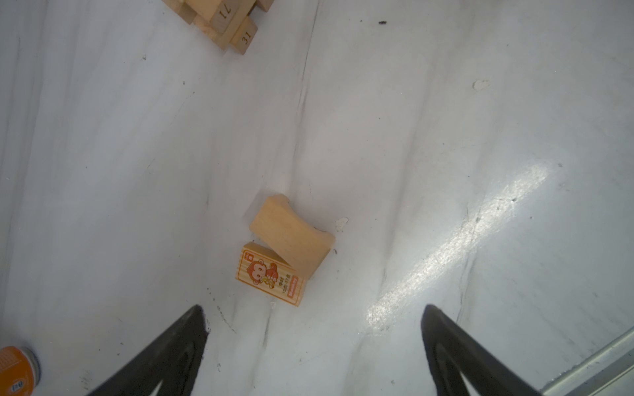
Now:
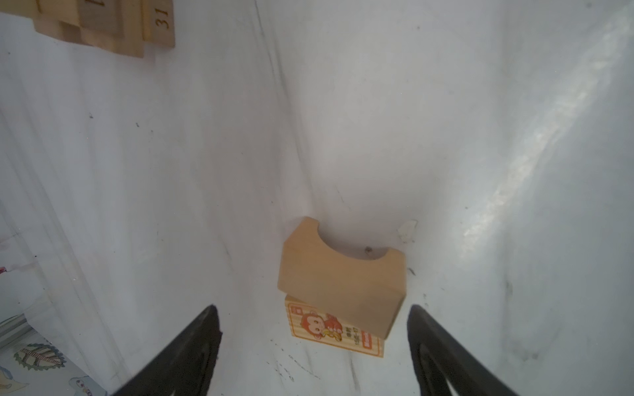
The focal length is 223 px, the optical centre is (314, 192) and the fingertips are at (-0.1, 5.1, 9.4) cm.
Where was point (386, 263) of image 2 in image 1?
[324, 235]
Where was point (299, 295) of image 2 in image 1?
[261, 241]
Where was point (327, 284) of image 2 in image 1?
[285, 232]
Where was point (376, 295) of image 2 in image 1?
[313, 246]
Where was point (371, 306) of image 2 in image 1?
[308, 254]
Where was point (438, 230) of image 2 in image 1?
[358, 229]
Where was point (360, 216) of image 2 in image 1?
[317, 205]
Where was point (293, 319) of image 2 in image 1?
[242, 264]
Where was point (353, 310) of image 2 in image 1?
[295, 254]
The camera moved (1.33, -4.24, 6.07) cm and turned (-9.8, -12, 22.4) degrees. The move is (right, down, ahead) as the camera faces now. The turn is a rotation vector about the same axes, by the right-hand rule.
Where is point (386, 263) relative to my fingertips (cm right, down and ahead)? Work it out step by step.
Match in image 1: (324, 235)
Lens distortion: small
Without the rotation = (324, 235) rotated by (9.8, 12, -22.4) degrees = (379, 182)
Parallax in y = 182 - 263 = -81 px
Pixels from centre = 182 - 192 = -10 px
Depth = (focal length * move down - pixels from centre * move ahead) / parallax = (223 * (-4.24) - (-10) * 6.07) / (-81) = (-945.52 - (-60.7)) / (-81) = -884.82 / (-81) = 10.9 cm
Right of the camera ≈ 3.6 cm
Down from the camera ≈ 3.3 cm
From the fingertips = (right, down, depth) - fingertips = (3.6, 3.3, 10.9) - (-0.1, 5.1, 9.4) = (3.7, -1.8, 1.5) cm
Would the fingertips close on that exact spot? no
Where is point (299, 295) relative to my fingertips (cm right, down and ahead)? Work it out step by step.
Match in image 1: (261, 241)
Lens distortion: small
Without the rotation = (261, 241) rotated by (9.8, 12, -22.4) degrees = (323, 209)
Parallax in y = 209 - 295 = -86 px
Pixels from centre = 209 - 192 = 17 px
Depth = (focal length * move down - pixels from centre * move ahead) / parallax = (223 * (-4.24) - 17 * 6.07) / (-86) = (-945.52 - 103.19) / (-86) = -1048.71 / (-86) = 12.2 cm
Right of the camera ≈ -0.8 cm
Down from the camera ≈ 5.3 cm
From the fingertips = (right, down, depth) - fingertips = (-0.8, 5.3, 12.2) - (-0.1, 5.1, 9.4) = (-0.7, 0.2, 2.8) cm
Would the fingertips close on that exact spot? no
